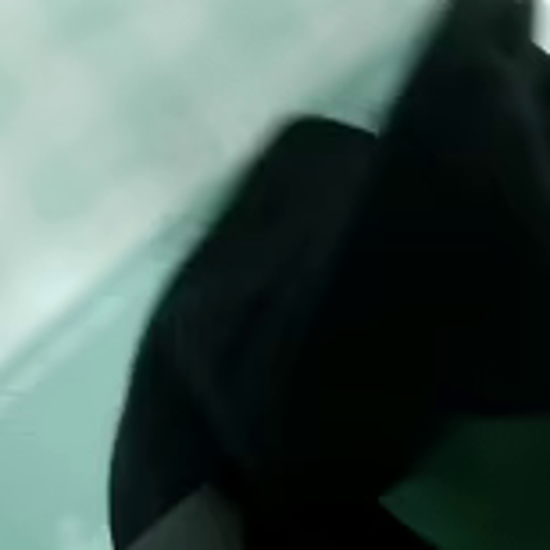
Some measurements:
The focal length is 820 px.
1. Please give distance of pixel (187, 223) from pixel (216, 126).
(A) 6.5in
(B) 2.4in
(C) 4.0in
B
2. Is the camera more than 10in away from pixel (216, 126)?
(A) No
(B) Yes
B
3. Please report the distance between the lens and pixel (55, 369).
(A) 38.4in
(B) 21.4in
B
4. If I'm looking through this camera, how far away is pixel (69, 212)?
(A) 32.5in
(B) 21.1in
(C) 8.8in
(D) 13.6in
B
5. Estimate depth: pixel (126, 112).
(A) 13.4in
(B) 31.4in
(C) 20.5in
C
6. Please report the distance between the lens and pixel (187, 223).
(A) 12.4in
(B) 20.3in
B
